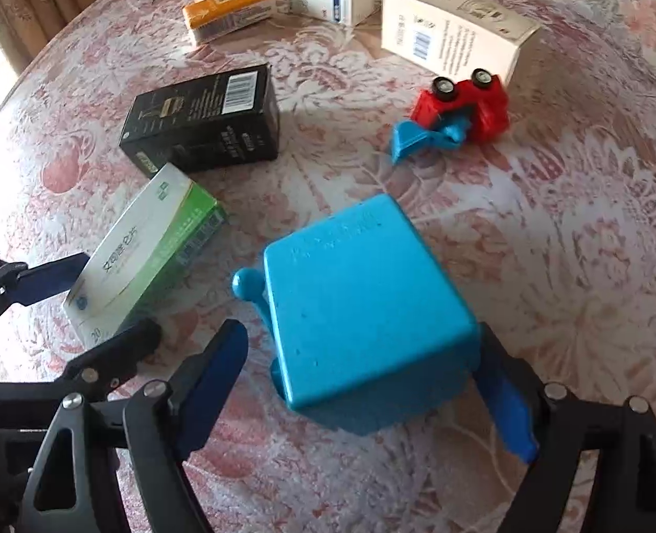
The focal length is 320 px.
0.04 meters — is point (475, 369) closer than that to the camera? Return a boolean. false
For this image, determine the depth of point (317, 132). Point (317, 132) sits about 0.167 meters away.
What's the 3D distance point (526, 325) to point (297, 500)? It comes to 0.124 meters.
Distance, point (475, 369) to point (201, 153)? 0.159 meters
